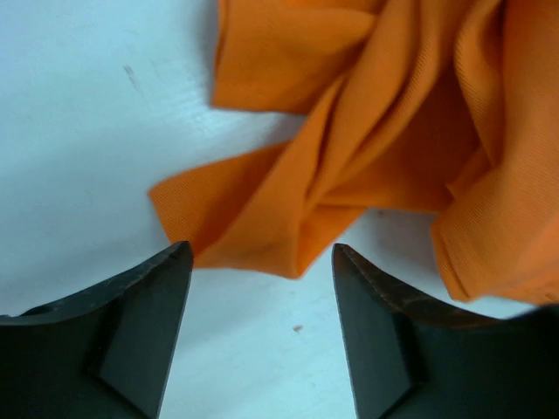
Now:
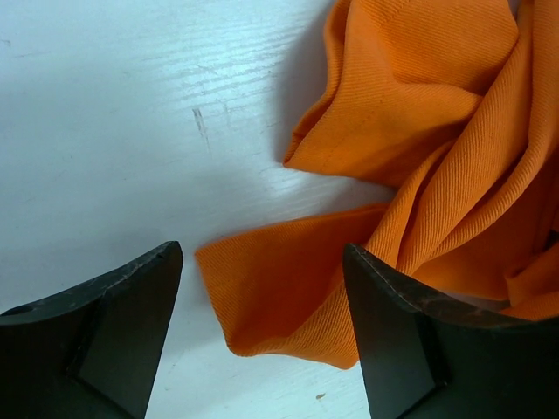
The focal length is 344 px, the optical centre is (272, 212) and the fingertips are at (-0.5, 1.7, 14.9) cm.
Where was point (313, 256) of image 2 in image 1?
[254, 186]
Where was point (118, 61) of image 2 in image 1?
[53, 33]
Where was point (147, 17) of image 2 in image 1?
out of view
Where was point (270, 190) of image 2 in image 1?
[206, 131]
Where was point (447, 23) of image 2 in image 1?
out of view
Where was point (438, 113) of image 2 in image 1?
[336, 33]
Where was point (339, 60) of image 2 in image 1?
out of view
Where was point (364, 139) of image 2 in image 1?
[276, 70]
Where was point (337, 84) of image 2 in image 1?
[226, 14]
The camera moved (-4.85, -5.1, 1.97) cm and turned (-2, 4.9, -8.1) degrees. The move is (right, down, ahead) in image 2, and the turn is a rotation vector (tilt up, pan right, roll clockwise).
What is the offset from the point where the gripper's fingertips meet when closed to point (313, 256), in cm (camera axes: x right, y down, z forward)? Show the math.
Match in image 1: (254, 186)
Lens distortion: small
Without the rotation = (254, 186) rotated by (2, -4.9, 8.1) degrees = (229, 169)
Parallax in y = 169 − 256 = -87 px
Pixels from centre = 169 − 212 = -43 px
Depth = (focal length × move down − pixels from centre × move ahead) ÷ parallax = (344 × (-5.1) − (-43) × 1.97) ÷ (-87) = (-1754.4 − (-84.71)) ÷ (-87) = -1669.69 ÷ (-87) = 19.2 cm
Right of the camera = (x − centre x) × depth ÷ focal length = (313 − 272) × 19.2 ÷ 344 = 2.3 cm
Down from the camera = (y − centre y) × depth ÷ focal length = (256 − 212) × 19.2 ÷ 344 = 2.5 cm
Offset = (right, down, depth) − fingertips = (2.3, 2.5, 19.2) − (-0.5, 1.7, 14.9) = (2.8, 0.8, 4.3) cm
Between the fingers? no
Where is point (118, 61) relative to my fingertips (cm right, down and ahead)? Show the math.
Match in image 1: (53, 33)
Lens distortion: small
Without the rotation = (53, 33) rotated by (2, -4.9, 8.1) degrees = (35, -28)
Parallax in y = -28 − 61 = -89 px
Pixels from centre = -28 − 212 = -240 px
Depth = (focal length × move down − pixels from centre × move ahead) ÷ parallax = (344 × (-5.1) − (-240) × 1.97) ÷ (-89) = (-1754.4 − (-472.8)) ÷ (-89) = -1281.6 ÷ (-89) = 14.4 cm
Right of the camera = (x − centre x) × depth ÷ focal length = (118 − 272) × 14.4 ÷ 344 = -6.4 cm
Down from the camera = (y − centre y) × depth ÷ focal length = (61 − 212) × 14.4 ÷ 344 = -6.3 cm
Offset = (right, down, depth) − fingertips = (-6.4, -6.3, 14.4) − (-0.5, 1.7, 14.9) = (-5.9, -8.0, -0.5) cm
Between the fingers? no
